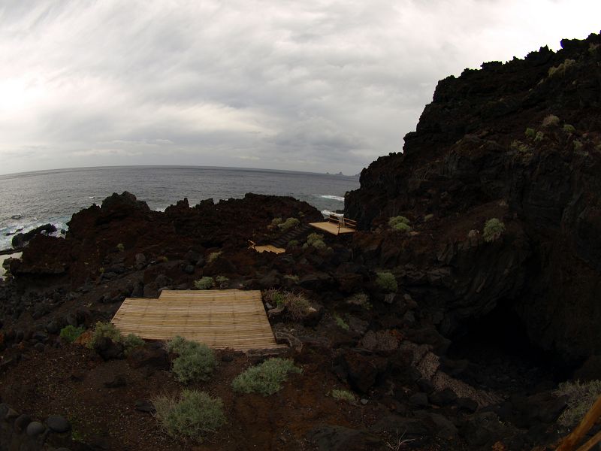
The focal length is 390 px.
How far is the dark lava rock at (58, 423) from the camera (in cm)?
615.2
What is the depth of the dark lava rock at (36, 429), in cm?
604.7
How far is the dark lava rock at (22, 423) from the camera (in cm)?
620.7
